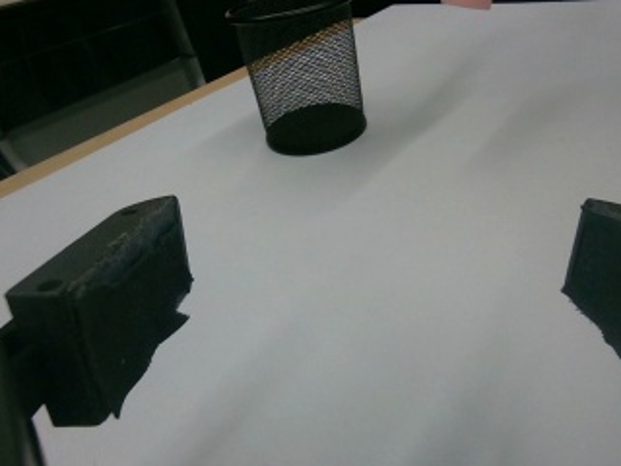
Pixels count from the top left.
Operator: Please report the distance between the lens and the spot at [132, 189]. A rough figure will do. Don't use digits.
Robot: thirty-three centimetres
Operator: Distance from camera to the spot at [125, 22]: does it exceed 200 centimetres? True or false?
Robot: false
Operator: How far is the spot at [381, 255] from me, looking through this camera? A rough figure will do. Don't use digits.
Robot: twenty-two centimetres
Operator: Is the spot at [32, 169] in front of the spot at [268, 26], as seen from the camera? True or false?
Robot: false
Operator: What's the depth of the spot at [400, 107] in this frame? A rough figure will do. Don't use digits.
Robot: thirty-six centimetres
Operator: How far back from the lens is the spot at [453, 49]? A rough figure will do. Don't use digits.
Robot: forty-four centimetres
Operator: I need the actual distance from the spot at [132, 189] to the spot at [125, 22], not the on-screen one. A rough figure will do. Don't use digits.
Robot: one hundred sixty centimetres
